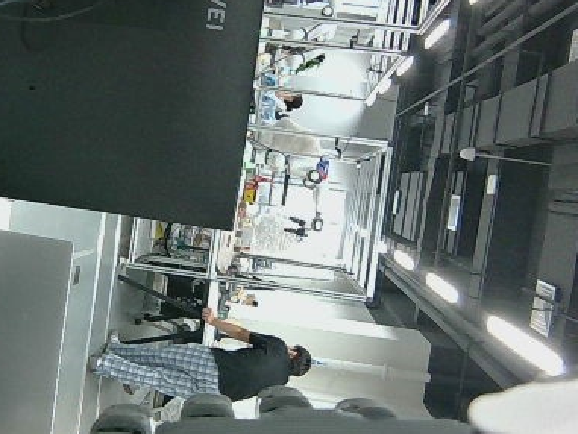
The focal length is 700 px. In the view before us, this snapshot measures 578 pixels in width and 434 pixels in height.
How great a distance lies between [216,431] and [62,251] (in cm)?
78.8

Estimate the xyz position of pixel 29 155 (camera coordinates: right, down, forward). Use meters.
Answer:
(-0.290, -0.069, 0.769)

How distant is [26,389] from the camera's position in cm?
86.5

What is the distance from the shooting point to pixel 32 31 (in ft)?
2.511

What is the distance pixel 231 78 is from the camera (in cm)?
75.7

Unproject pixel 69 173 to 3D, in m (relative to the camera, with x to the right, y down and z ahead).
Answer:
(-0.246, -0.048, 0.770)

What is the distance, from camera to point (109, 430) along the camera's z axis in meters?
0.143

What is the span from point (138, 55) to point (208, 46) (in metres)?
0.078

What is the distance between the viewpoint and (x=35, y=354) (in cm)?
86.2

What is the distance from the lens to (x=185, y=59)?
0.755 m

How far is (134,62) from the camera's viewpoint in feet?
2.489

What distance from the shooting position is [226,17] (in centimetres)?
74.4

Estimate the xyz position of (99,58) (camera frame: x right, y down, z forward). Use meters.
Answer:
(-0.208, -0.174, 0.761)

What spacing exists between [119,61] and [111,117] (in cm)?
6.1

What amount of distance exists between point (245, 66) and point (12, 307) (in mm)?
416

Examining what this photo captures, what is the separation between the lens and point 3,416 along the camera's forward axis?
87.1cm

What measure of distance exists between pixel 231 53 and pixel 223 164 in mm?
119

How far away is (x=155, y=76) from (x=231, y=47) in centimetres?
8.8
